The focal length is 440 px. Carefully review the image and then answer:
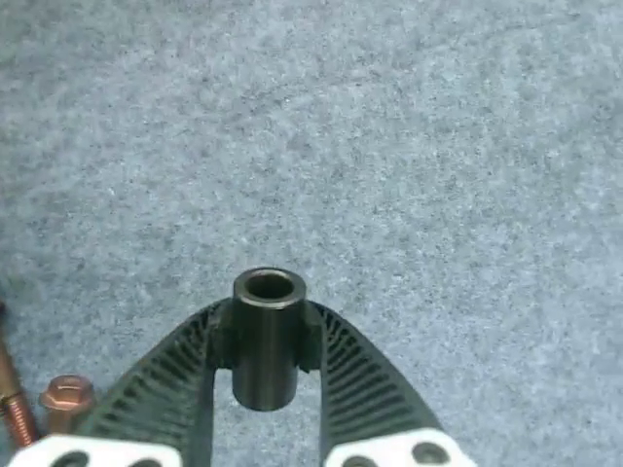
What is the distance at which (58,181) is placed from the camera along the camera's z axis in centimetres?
19.5

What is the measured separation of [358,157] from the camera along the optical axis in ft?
0.638

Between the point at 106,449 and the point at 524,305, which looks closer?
the point at 106,449

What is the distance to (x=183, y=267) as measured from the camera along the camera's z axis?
18.8 centimetres

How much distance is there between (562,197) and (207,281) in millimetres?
156

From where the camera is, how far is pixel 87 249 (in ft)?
0.622

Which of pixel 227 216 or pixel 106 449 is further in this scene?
pixel 227 216

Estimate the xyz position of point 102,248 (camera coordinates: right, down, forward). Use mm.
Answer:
(-93, 6, 190)

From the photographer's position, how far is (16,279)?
0.615 feet

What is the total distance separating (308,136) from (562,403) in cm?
15.2

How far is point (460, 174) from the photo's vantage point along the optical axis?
0.192 m

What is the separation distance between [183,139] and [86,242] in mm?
61

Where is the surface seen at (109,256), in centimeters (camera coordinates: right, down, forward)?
(-8.9, 1.0, 18.9)

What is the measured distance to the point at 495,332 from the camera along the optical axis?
0.593 ft

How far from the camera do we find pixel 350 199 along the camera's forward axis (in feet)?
0.629

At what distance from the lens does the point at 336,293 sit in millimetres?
186

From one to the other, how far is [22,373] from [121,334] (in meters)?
0.044

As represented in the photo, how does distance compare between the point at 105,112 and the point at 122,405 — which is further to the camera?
the point at 105,112

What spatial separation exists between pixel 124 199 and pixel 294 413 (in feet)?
0.383

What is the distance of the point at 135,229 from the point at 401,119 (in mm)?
127

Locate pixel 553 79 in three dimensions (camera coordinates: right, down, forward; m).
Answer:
(0.106, -0.069, 0.198)
